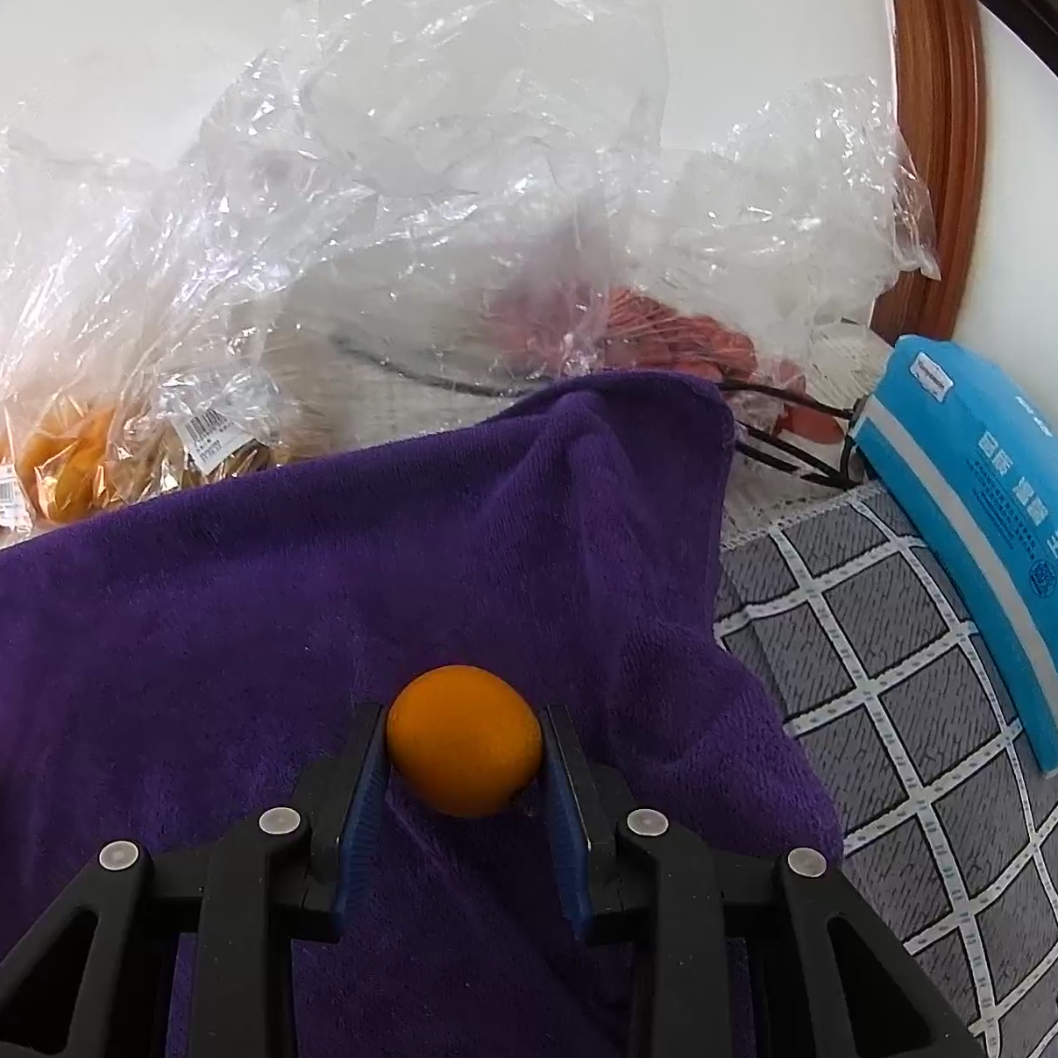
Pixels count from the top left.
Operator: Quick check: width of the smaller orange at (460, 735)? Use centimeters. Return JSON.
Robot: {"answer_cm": 3.1}
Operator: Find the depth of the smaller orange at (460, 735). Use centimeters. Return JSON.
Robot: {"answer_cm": 10.1}
